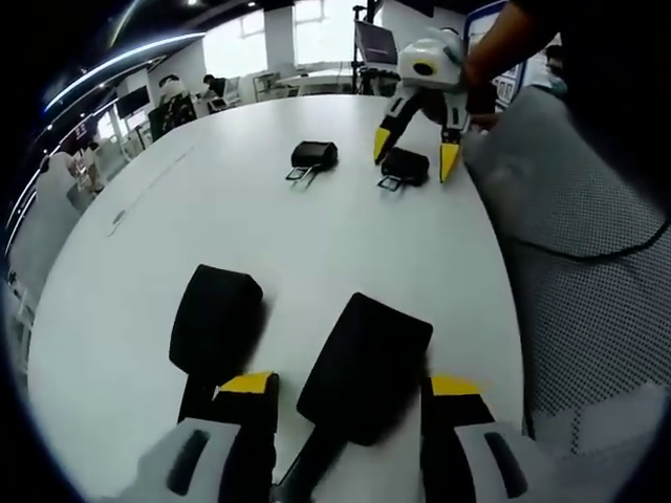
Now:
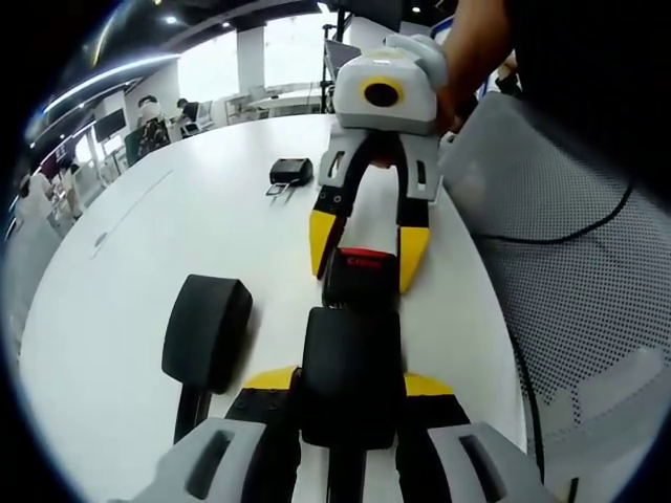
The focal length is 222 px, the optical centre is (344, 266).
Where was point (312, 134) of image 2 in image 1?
[339, 115]
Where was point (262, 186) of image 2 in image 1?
[283, 169]
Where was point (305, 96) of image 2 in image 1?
[335, 76]
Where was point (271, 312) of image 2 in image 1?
[282, 306]
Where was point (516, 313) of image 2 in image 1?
[533, 330]
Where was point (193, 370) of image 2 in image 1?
[198, 362]
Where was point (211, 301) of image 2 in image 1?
[218, 295]
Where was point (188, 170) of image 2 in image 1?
[209, 149]
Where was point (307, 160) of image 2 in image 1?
[331, 144]
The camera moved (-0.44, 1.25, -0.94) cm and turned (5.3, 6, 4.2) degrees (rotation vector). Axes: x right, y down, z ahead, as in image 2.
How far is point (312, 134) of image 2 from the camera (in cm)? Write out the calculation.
Match in image 1: (339, 115)
Lens distortion: too large to triangulate
Depth by eye ≈ 42.9 cm
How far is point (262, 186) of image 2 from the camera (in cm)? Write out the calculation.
Match in image 1: (283, 169)
Lens distortion: too large to triangulate
Depth by eye ≈ 26.5 cm
